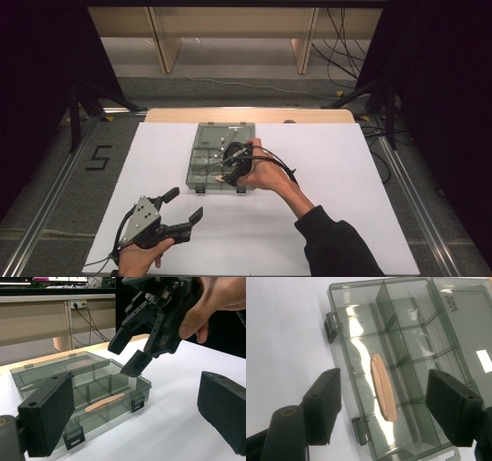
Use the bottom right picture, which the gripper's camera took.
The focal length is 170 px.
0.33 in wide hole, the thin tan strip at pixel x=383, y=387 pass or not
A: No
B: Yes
A: No
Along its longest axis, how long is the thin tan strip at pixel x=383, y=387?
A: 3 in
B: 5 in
A: 3 in
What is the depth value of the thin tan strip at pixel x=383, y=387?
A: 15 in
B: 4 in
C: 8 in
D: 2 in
C: 8 in
